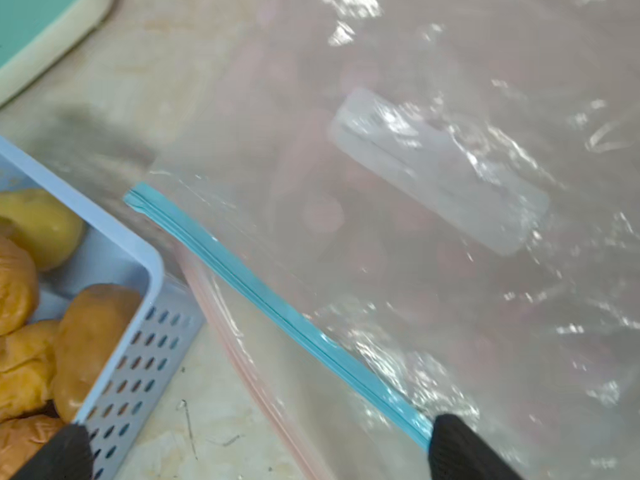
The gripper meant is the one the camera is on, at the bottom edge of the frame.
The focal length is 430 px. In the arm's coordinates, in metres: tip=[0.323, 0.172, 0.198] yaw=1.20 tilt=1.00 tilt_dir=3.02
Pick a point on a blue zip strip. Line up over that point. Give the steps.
Blue zip strip: at (375, 389)
Where the gripper would land: (376, 447)
Offset right in the picture ≈ 0.003 m
Offset up in the picture ≈ 0.028 m
Picture right, in the arm's axes = (cos(yaw), sin(yaw)) = (cos(1.20), sin(1.20)) = (0.362, 0.932)
Picture up, in the arm's axes = (-sin(yaw), cos(yaw)) = (-0.932, 0.362)
Move = offset right · picture right + offset up · picture up = 0.003 · (0.362, 0.932) + 0.028 · (-0.932, 0.362) = (-0.025, 0.013) m
New position = tip + move = (0.323, 0.172) + (-0.025, 0.013) = (0.298, 0.185) m
Length of the move = √((-0.025)² + 0.013²) = 0.028 m
Lined up to begin with (within 0.02 m)? 0.028 ≥ 0.02, so no
